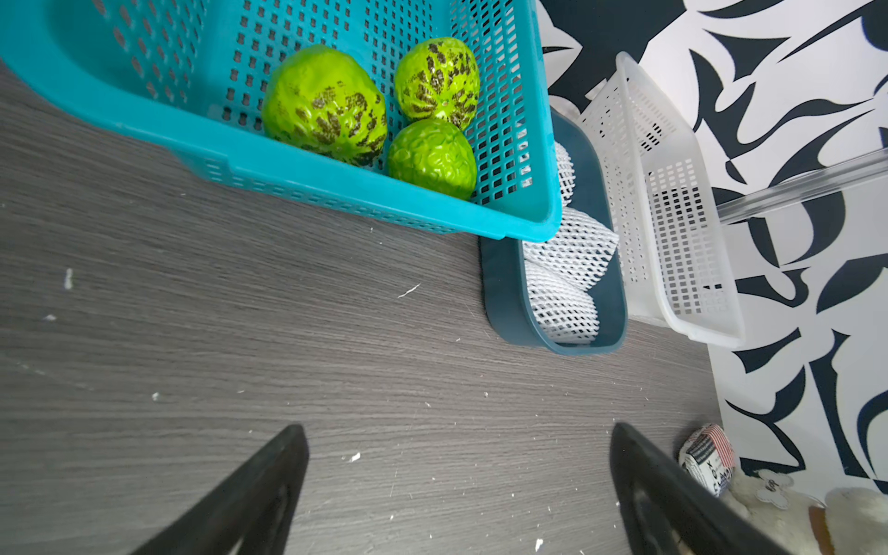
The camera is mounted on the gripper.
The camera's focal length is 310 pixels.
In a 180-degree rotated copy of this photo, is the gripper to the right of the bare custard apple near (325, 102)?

No.

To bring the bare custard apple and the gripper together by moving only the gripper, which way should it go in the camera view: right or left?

Left.

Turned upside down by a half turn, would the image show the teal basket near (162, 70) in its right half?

Yes.

